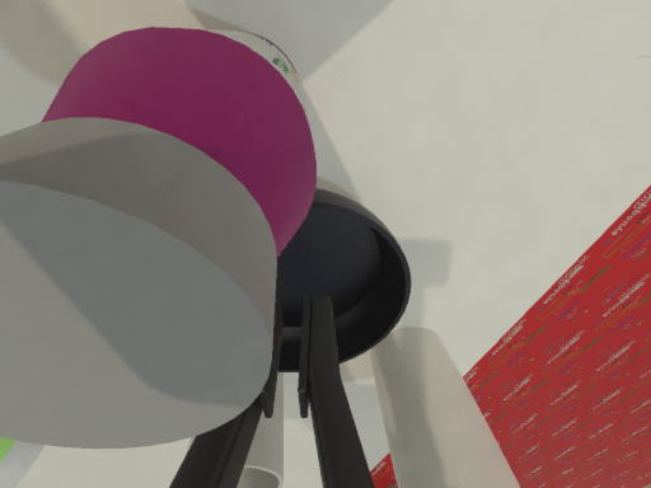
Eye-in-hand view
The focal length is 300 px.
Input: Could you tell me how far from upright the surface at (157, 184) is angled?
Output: 0°
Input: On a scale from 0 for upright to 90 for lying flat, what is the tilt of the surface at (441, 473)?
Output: 0°
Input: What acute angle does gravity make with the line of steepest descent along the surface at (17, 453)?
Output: 25°
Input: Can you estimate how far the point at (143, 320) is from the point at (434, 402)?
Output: 19.0 centimetres
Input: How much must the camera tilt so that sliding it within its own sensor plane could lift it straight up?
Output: 55°
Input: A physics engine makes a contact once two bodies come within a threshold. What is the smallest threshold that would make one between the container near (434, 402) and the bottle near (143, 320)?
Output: 15.3 centimetres
